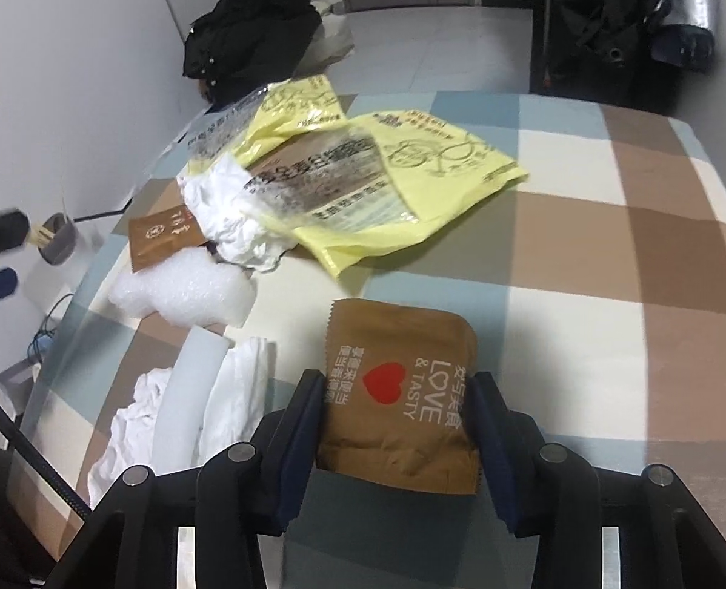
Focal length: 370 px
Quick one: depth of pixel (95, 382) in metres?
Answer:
0.17 m
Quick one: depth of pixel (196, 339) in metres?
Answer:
0.16 m
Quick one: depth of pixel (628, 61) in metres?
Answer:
0.26 m
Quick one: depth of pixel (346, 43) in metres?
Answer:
1.31 m
